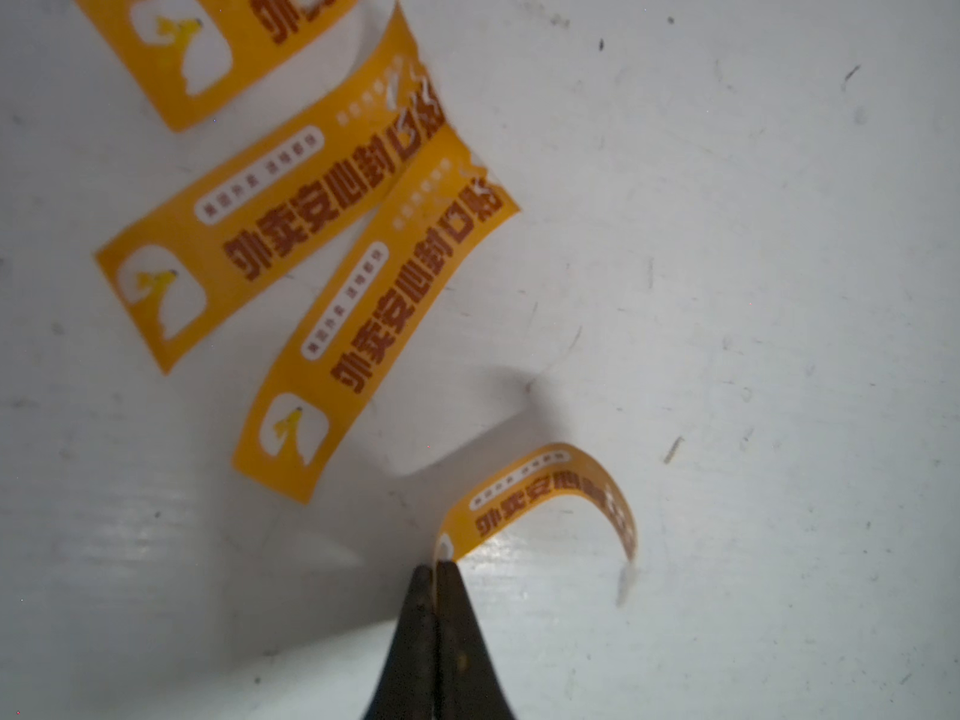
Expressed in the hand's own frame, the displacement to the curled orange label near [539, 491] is 2.7 centimeters to the right, 1.2 centimeters up and 1.4 centimeters forward.
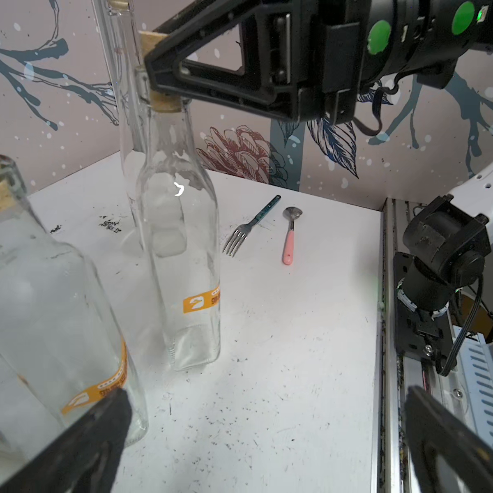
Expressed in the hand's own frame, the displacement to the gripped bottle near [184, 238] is 5.4 centimeters to the left, 0.5 centimeters up and 10.5 centimeters forward.
